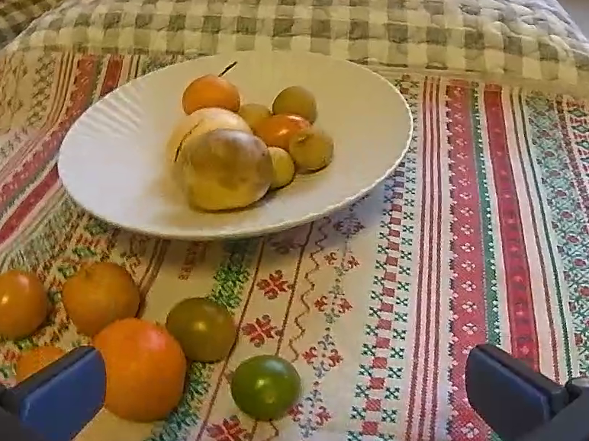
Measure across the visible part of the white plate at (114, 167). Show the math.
Physical size ≈ 20.8 cm
Opposite edges: (58, 166), (412, 124)
Size in the image = √((412 - 58)² + (166 - 124)²) = 356 px
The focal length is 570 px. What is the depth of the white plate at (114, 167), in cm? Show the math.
Distance from the camera = focal length × physical size / size in the image = 570 × 20.8 / 356 = 33.3 cm
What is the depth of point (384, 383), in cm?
23.6
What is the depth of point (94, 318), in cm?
25.6
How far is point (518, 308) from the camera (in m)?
0.27
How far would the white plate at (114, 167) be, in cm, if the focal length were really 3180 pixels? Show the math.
Distance from the camera = focal length × physical size / size in the image = 3180 × 20.8 / 356 = 185.8 cm
